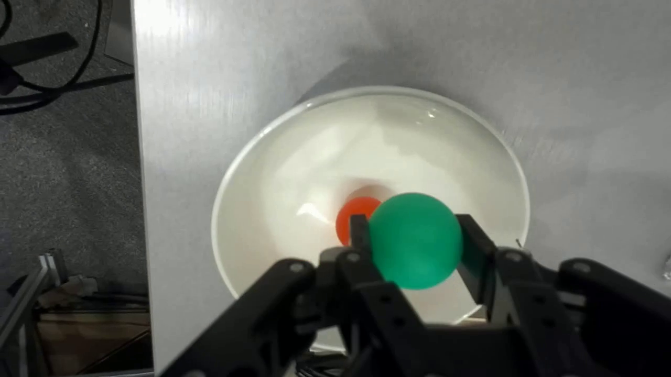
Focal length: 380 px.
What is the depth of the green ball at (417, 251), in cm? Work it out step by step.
Physical size ≈ 4.0 cm
Opposite edges: (411, 192), (421, 289)
Size in pixels = √((421 - 411)² + (289 - 192)²) = 98 px
Distance from the camera = focal length · physical size / size in pixels = 380 · 4.0 / 98 = 15.5 cm
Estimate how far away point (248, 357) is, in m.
0.086
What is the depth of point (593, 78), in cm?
25.6
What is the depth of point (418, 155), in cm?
25.5
